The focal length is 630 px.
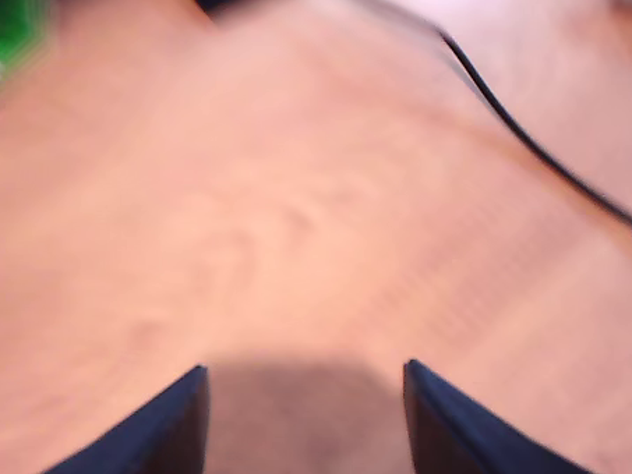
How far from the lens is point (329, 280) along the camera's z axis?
0.963ft

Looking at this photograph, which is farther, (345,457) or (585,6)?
(585,6)

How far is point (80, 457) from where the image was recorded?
0.298ft

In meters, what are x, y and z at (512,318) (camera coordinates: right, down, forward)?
(0.085, 0.035, 0.277)

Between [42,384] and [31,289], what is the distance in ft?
0.17

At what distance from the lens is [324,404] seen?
0.26 m

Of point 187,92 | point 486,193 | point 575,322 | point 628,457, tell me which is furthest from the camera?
point 187,92

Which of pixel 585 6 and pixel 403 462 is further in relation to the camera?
pixel 585 6

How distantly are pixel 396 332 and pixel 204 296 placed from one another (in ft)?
0.30

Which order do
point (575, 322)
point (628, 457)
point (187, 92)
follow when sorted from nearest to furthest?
point (628, 457)
point (575, 322)
point (187, 92)

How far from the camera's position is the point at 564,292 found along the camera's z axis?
281 mm

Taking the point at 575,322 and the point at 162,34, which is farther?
the point at 162,34

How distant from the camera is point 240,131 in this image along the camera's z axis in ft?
1.13

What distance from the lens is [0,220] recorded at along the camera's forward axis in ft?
1.08

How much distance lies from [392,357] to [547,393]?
0.206ft

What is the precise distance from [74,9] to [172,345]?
25.4 centimetres

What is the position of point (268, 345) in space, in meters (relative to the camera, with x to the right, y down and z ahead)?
(-0.021, 0.048, 0.280)

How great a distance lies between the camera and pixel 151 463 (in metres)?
0.09

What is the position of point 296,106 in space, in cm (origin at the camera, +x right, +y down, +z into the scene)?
(-1.1, -7.2, 35.0)

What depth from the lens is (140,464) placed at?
0.294 feet

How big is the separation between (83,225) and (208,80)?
112mm

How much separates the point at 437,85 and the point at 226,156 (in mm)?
121

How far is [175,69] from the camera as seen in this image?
37.4 cm
